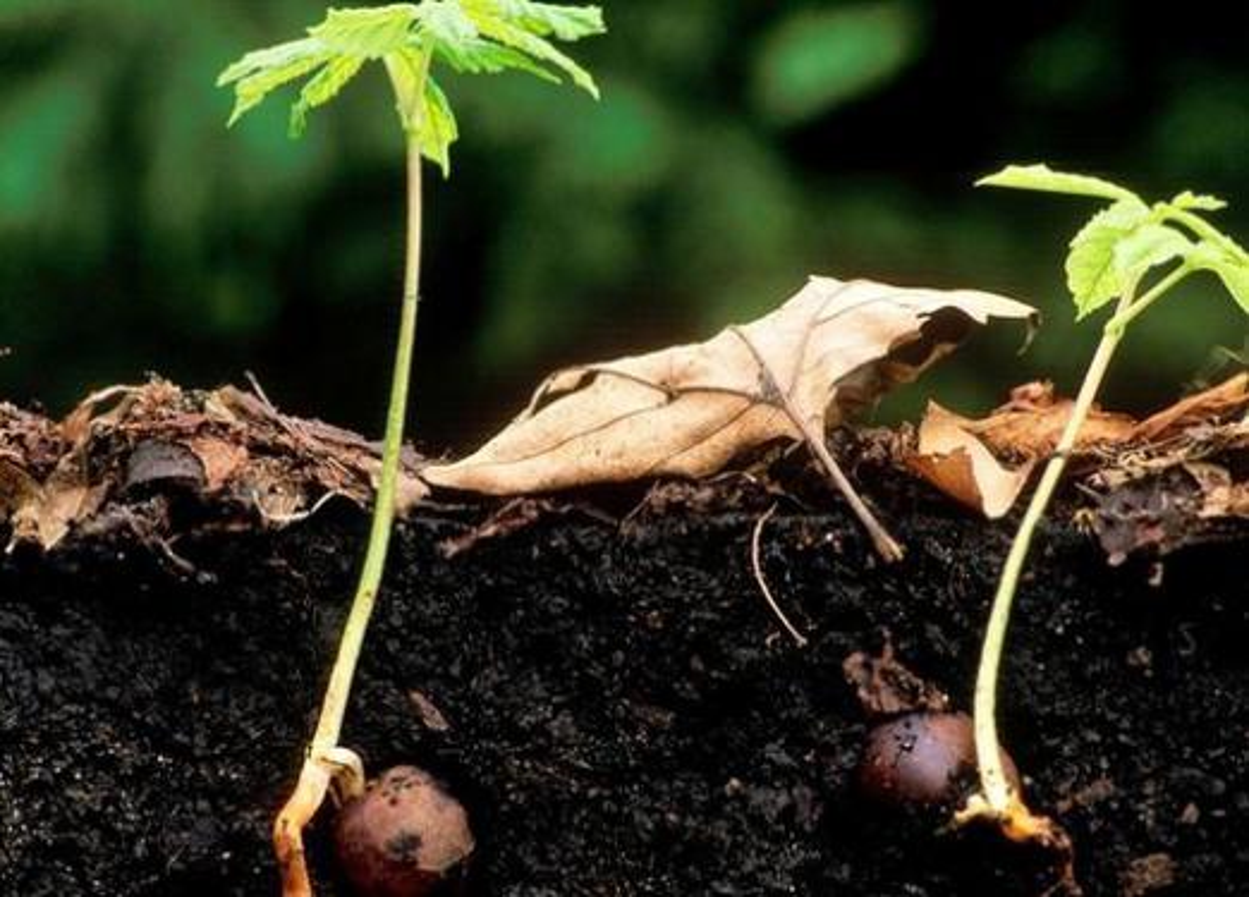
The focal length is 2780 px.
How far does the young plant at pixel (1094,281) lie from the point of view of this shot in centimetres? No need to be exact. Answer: around 56 cm
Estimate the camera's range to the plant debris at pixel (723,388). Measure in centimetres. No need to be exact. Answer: around 59 cm
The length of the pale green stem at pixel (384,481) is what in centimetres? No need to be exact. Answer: around 12 cm
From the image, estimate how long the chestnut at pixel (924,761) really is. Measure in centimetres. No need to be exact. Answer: around 3 cm
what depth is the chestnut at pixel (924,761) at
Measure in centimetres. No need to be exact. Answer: around 55 cm
